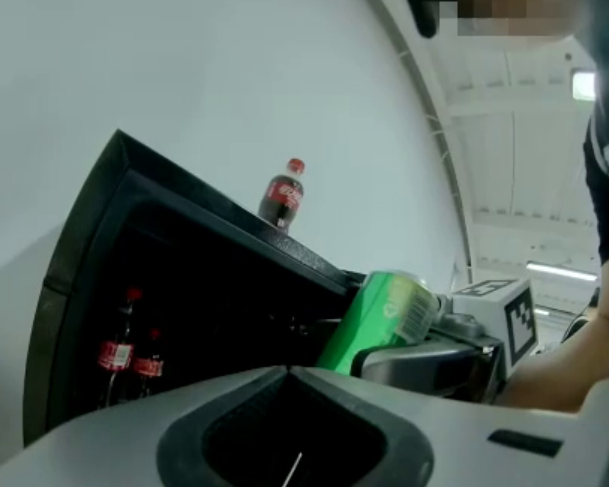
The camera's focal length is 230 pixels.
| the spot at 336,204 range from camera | 89.3 cm. |
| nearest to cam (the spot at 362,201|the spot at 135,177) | The spot at 135,177. |
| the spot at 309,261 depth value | 26.6 cm. |
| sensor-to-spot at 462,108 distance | 143.1 cm. |
